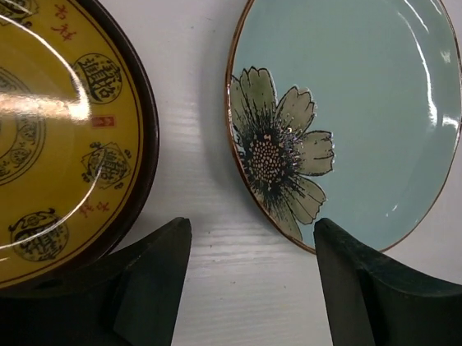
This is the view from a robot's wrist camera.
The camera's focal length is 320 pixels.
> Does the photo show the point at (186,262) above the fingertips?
No
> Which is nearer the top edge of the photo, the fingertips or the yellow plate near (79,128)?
The yellow plate near (79,128)
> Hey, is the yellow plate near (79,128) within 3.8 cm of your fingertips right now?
No
